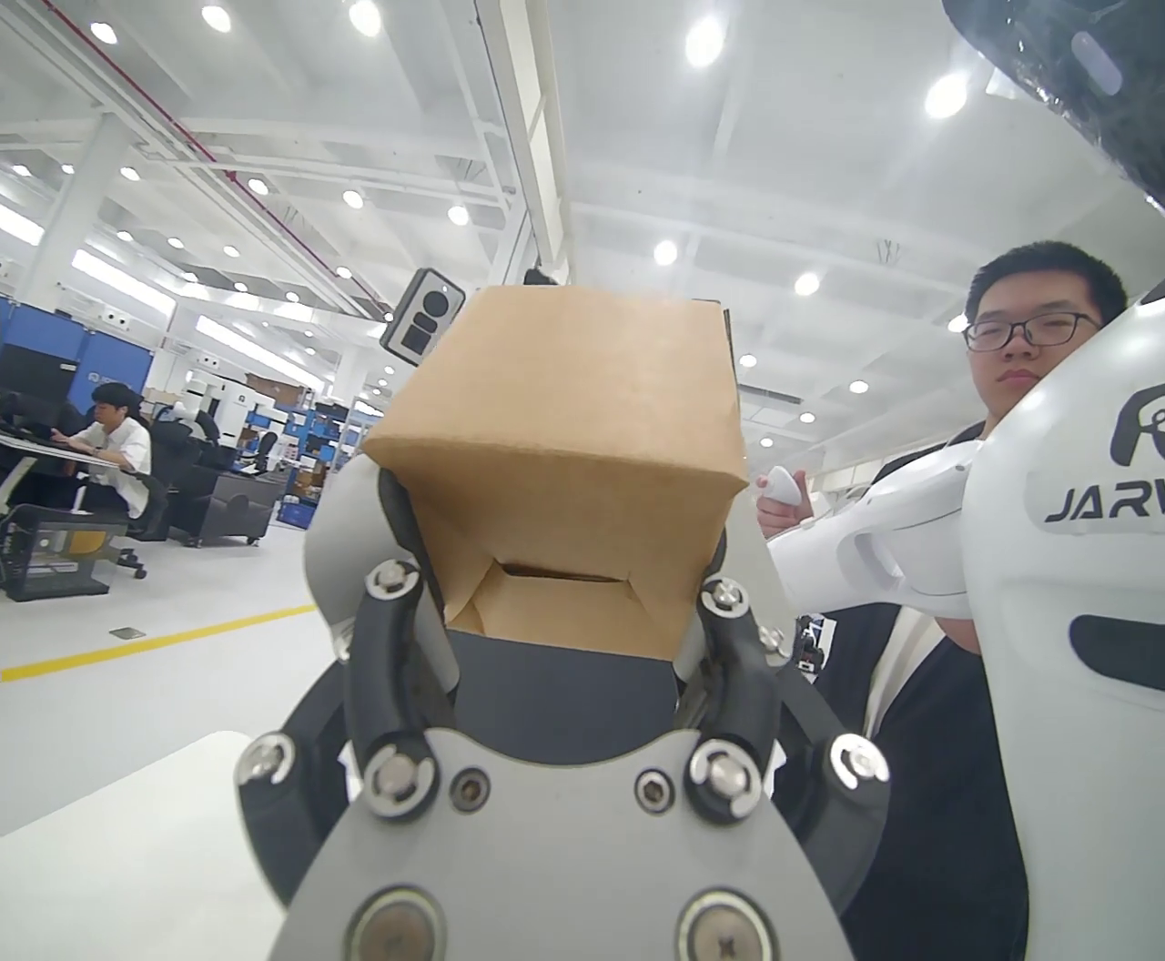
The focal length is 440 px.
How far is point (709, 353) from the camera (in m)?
0.112
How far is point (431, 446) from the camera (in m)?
0.089
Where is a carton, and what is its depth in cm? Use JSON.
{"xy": [564, 449], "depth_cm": 8.5}
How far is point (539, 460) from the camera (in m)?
0.087
